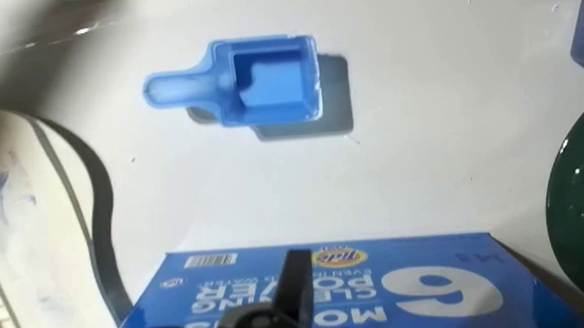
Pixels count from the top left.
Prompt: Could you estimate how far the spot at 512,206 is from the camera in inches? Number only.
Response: 18.2

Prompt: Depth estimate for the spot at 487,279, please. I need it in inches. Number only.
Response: 14.4

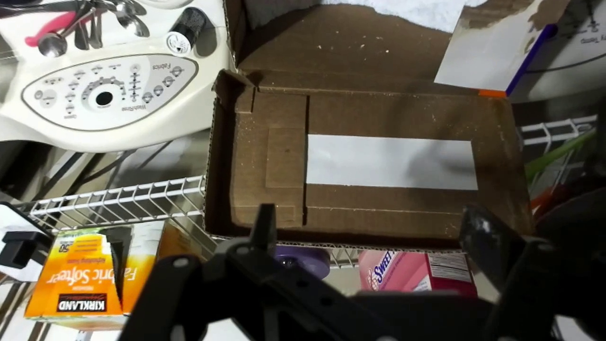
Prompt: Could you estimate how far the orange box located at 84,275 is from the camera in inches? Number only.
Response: 17.4

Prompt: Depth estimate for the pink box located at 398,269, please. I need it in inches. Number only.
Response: 17.1

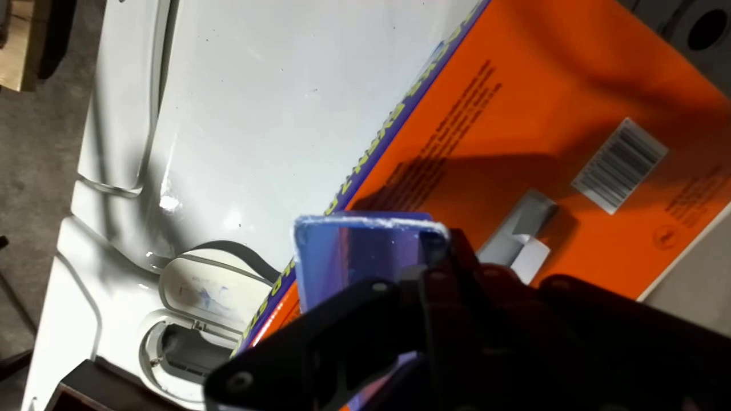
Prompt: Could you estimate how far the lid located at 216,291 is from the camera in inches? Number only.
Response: 19.9

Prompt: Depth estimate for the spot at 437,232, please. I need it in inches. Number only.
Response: 6.3

